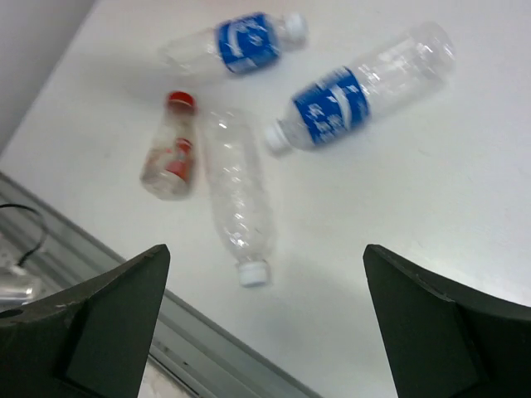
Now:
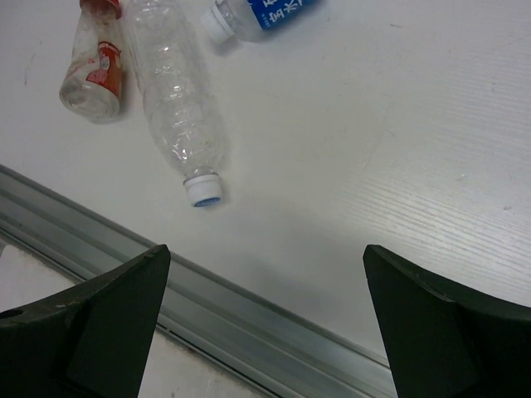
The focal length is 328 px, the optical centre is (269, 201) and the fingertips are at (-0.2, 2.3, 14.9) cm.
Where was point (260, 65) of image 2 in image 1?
[308, 171]
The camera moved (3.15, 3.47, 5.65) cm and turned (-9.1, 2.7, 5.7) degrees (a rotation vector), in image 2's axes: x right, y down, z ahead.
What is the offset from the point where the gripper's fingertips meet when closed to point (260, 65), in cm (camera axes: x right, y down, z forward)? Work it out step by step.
Same point in image 1: (308, 171)
Lens distortion: small
Without the rotation = (308, 171) rotated by (9.1, -2.7, -5.7) degrees = (287, 114)
Parallax in y = 114 - 65 = 49 px
Pixels from centre = 114 - 201 = -87 px
Depth = (focal length * move down - pixels from centre * move ahead) / parallax = (328 * 3.47 - (-87) * 5.65) / 49 = (1138.16 - (-491.55)) / 49 = 1629.71 / 49 = 33.3 cm
Right of the camera = (x - centre x) * depth / focal length = (260 - 269) * 33.3 / 328 = -0.9 cm
Down from the camera = (y - centre y) * depth / focal length = (65 - 201) * 33.3 / 328 = -13.8 cm
From the fingertips = (right, down, depth) - fingertips = (-0.9, -13.8, 33.3) - (-0.2, 2.3, 14.9) = (-0.7, -16.1, 18.4) cm
Between the fingers? no
